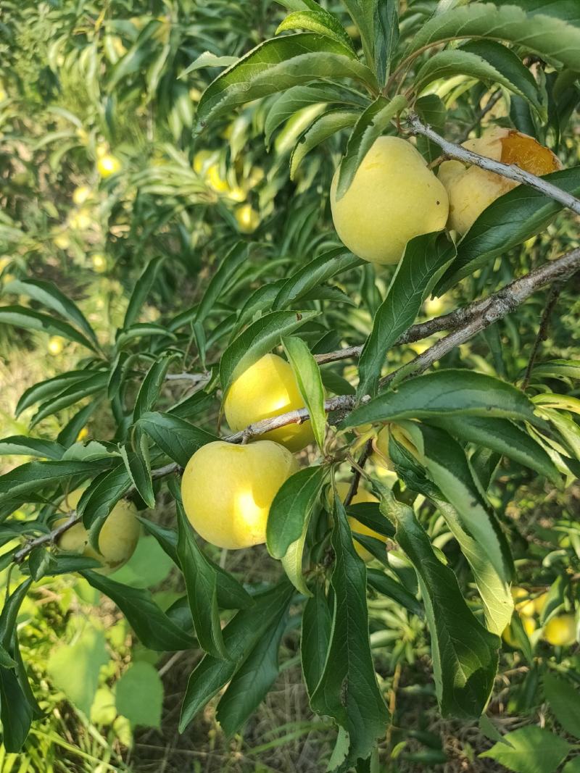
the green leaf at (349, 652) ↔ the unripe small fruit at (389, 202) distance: 6.6 inches
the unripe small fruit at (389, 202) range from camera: 11.8 inches
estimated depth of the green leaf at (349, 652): 11.5 inches
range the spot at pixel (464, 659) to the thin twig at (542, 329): 6.3 inches
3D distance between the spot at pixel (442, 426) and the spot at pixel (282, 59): 5.4 inches
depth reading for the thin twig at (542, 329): 14.6 inches
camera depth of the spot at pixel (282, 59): 10.9 inches
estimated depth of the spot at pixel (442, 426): 10.3 inches
